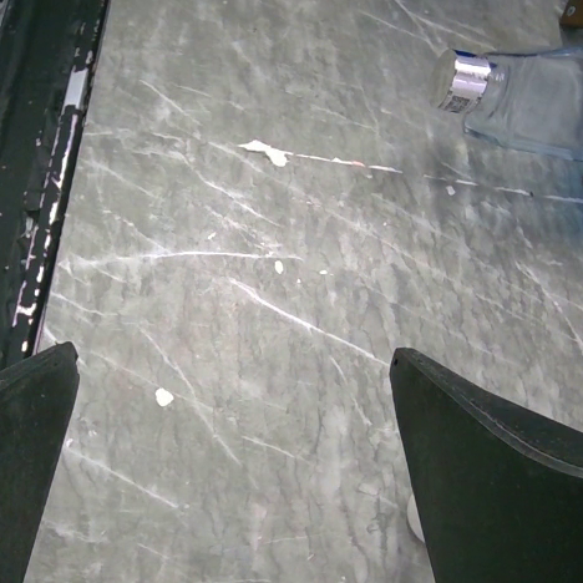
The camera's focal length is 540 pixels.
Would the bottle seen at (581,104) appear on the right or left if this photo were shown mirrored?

Left

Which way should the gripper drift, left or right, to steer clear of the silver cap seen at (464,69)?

Left

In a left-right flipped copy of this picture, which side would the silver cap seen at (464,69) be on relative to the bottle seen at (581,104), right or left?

Right

